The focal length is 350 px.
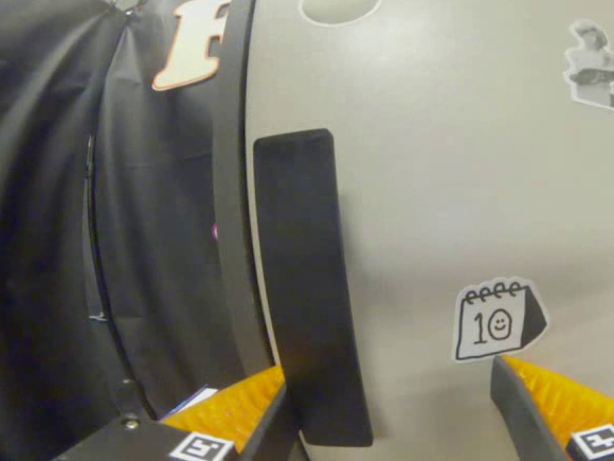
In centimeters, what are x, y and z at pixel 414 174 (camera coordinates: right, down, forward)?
(4.3, -2.6, 13.4)

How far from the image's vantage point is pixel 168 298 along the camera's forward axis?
68.1 cm

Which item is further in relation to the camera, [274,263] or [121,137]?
[121,137]

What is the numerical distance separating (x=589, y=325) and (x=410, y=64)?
0.529 feet

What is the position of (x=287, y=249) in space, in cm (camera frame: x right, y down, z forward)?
(-0.7, 0.7, 11.8)

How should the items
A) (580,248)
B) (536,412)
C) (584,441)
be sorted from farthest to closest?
(580,248) > (536,412) > (584,441)

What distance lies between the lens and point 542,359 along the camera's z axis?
0.386 feet

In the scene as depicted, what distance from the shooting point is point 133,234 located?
0.69 meters

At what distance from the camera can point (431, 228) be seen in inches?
5.20

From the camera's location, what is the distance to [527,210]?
121 mm

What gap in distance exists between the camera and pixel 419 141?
134mm

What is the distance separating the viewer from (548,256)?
118 millimetres

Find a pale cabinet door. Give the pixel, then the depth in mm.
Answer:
[523,181], 121 mm

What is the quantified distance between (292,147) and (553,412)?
5.36 inches

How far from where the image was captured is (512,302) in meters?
0.12

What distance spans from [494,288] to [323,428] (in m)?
0.10

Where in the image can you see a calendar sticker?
(497, 319)

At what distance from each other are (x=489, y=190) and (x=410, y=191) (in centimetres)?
3.3

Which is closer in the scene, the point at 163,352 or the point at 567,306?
the point at 567,306
